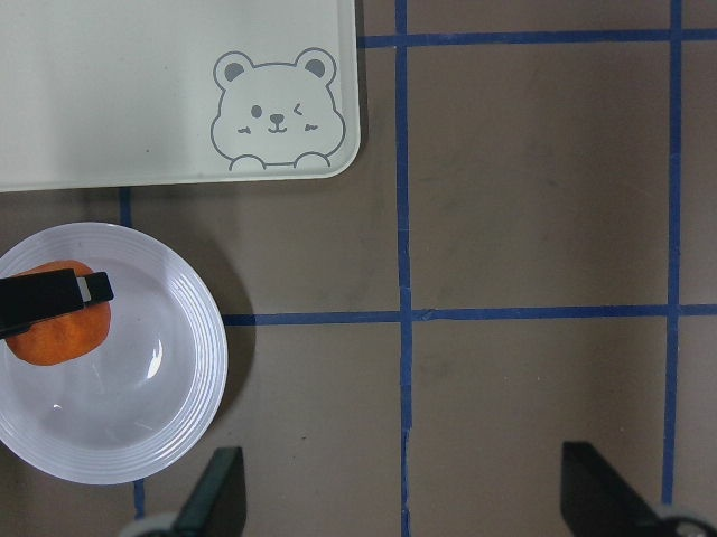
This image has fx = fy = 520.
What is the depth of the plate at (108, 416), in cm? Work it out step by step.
Actual size ~ 22.4 cm
Edge pixels: (113, 225), (113, 482)
Apparent size = 482 - 225 = 257 px
Distance from the camera = focal length * actual size / apparent size = 520 * 22.4 / 257 = 45.3 cm
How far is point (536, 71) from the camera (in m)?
0.447
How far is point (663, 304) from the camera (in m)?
0.462
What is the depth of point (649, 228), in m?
0.457
